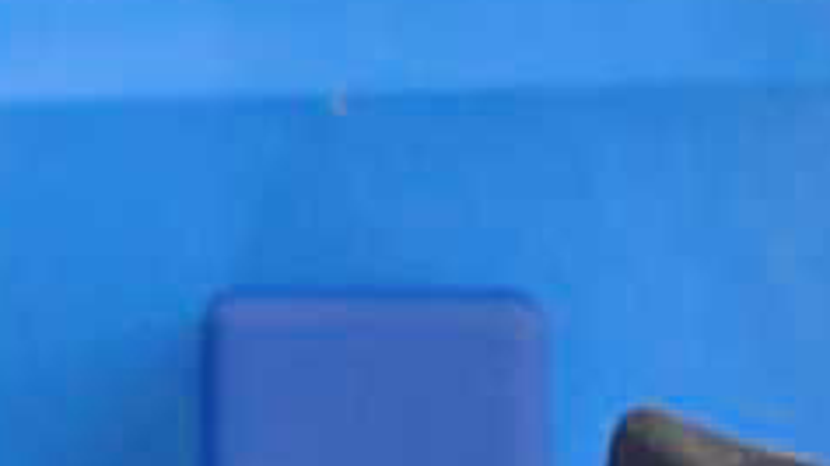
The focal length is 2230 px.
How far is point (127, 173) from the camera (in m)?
0.302
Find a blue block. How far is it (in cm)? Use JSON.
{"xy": [376, 457], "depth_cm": 26.0}
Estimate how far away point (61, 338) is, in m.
0.301
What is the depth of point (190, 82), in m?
0.303
